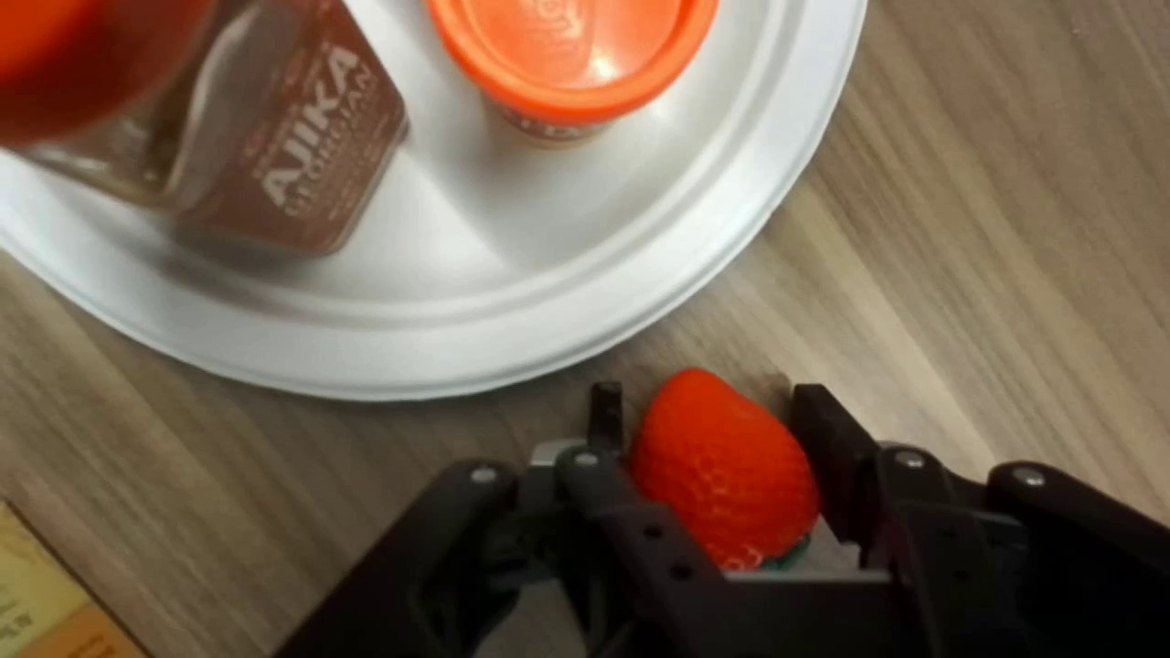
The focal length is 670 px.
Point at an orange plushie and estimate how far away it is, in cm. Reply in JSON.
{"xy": [722, 467], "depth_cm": 13.6}
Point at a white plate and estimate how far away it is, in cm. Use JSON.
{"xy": [439, 366], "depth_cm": 14.9}
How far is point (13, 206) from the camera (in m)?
0.14
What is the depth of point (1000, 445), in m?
0.18
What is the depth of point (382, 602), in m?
0.09
